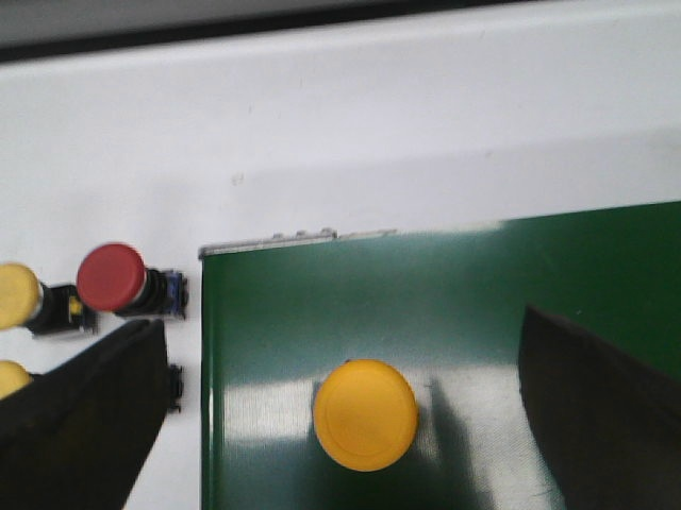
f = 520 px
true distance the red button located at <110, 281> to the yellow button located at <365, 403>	16.5 centimeters
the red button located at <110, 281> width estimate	3.7 centimeters
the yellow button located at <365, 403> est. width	3.8 centimeters
